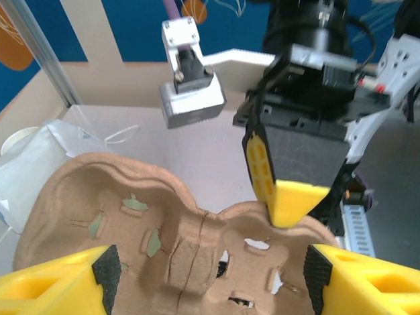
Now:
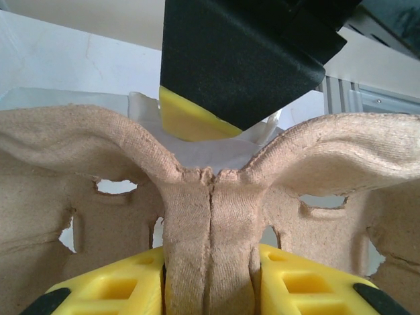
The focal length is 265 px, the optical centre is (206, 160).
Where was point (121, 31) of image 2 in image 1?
[148, 101]
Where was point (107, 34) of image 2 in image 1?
[140, 105]
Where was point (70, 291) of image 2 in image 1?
on the gripper
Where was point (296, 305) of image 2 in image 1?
on the gripper
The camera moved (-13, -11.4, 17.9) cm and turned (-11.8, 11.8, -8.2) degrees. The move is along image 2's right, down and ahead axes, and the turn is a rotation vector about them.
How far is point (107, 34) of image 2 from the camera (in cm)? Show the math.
In image 1: (140, 105)
Lens distortion: small
Without the rotation = (140, 105) rotated by (11.8, -11.8, 8.2) degrees = (85, 23)
Parallax in x = 85 - 107 = -22 px
Pixels from centre = 85 - 206 = -121 px
Depth = (focal length * move right - pixels from centre * move ahead) / parallax = (265 * (-13) - (-121) * 17.9) / (-22) = (-3445 - (-2165.9)) / (-22) = -1279.1 / (-22) = 58.1 cm
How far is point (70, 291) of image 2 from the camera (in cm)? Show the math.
In image 1: it moves with the camera, so can't triangulate
Estimated depth ≈ 6.2 cm
